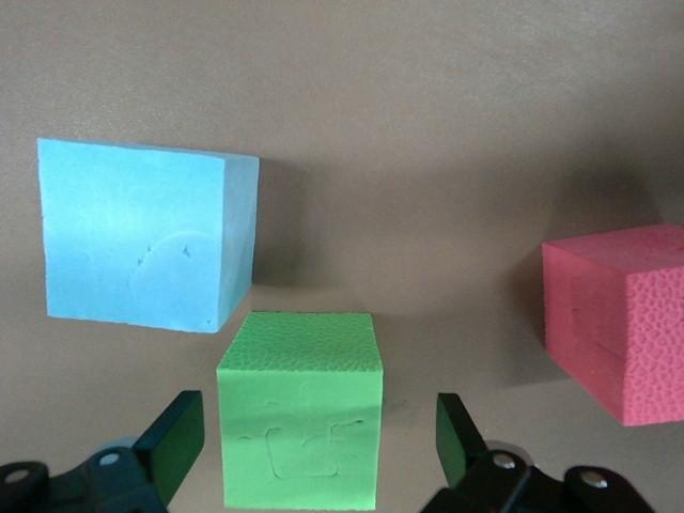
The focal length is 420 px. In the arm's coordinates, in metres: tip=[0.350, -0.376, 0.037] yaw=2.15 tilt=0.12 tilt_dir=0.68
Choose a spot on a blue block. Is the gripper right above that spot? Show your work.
Blue block: pixel (148, 224)
Spot straight below the gripper: (319, 417)
Error right in the picture ≈ -0.052 m
Error up in the picture ≈ 0.079 m
Picture right, in the arm's axes = (cos(yaw), sin(yaw)) = (cos(2.15), sin(2.15)) = (-0.547, 0.837)
Picture up, in the arm's axes = (-sin(yaw), cos(yaw)) = (-0.837, -0.547)
Move = error right × picture right + error up × picture up = -0.052 × (-0.547, 0.837) + 0.079 × (-0.837, -0.547) = (-0.038, -0.087) m
New position = tip + move = (0.350, -0.376) + (-0.038, -0.087) = (0.312, -0.463) m
Distance to move = √((-0.038)² + (-0.087)²) = 0.095 m
Lined up (within 0.02 m)? 0.095 ≥ 0.02, so no
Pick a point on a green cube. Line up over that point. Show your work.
Green cube: pixel (300, 374)
Spot straight below the gripper: (319, 417)
Error right in the picture ≈ -0.005 m
Error up in the picture ≈ 0.024 m
Picture right, in the arm's axes = (cos(yaw), sin(yaw)) = (cos(2.15), sin(2.15)) = (-0.547, 0.837)
Picture up, in the arm's axes = (-sin(yaw), cos(yaw)) = (-0.837, -0.547)
Move = error right × picture right + error up × picture up = -0.005 × (-0.547, 0.837) + 0.024 × (-0.837, -0.547) = (-0.017, -0.017) m
New position = tip + move = (0.350, -0.376) + (-0.017, -0.017) = (0.333, -0.393) m
Distance to move = √((-0.017)² + (-0.017)²) = 0.024 m
Lined up before moving (within 0.02 m)? 0.024 ≥ 0.02, so no
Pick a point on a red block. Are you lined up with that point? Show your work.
Red block: pixel (613, 283)
Spot straight below the gripper: (319, 417)
Error right in the picture ≈ 0.107 m
Error up in the picture ≈ 0.054 m
Picture right, in the arm's axes = (cos(yaw), sin(yaw)) = (cos(2.15), sin(2.15)) = (-0.547, 0.837)
Picture up, in the arm's axes = (-sin(yaw), cos(yaw)) = (-0.837, -0.547)
Move = error right × picture right + error up × picture up = 0.107 × (-0.547, 0.837) + 0.054 × (-0.837, -0.547) = (-0.104, 0.060) m
New position = tip + move = (0.350, -0.376) + (-0.104, 0.060) = (0.246, -0.316) m
Distance to move = √((-0.104)² + 0.060²) = 0.120 m
Lined up (within 0.02 m)? 0.120 ≥ 0.02, so no
